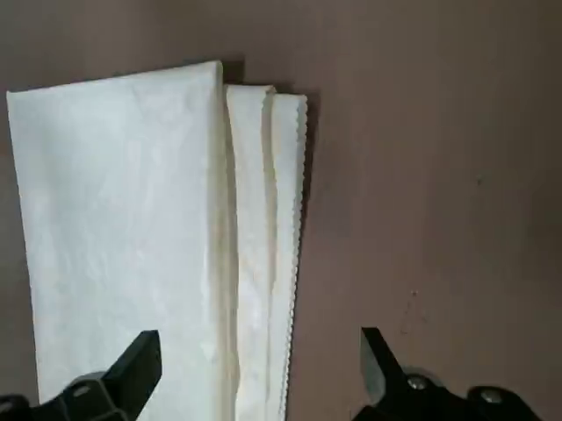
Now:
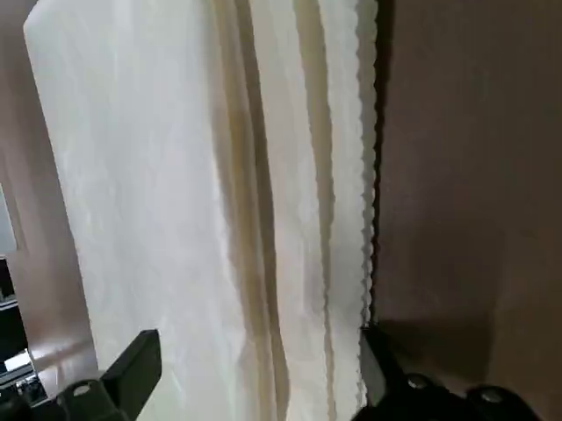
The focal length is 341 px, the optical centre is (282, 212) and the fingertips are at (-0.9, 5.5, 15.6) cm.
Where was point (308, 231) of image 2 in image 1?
[261, 286]
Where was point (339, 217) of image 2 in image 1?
[278, 278]
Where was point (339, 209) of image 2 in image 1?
[279, 273]
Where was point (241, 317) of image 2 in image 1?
[214, 336]
